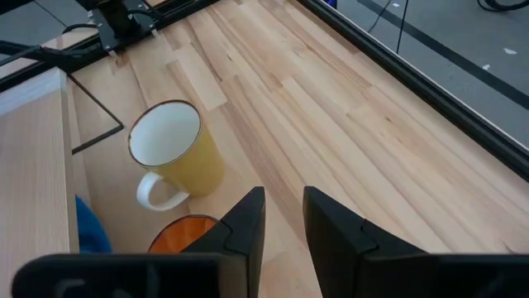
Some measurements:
<question>Exercise: find the lateral displacement from the fingertips to the mug seen at (171,145). I need it in inches.</question>
<answer>I'd say 4.8 in left.</answer>
<question>Along the gripper's forward direction, how far do the fingertips have left to the mug seen at (171,145) in inches?</question>
<answer>8.1 in or so.</answer>
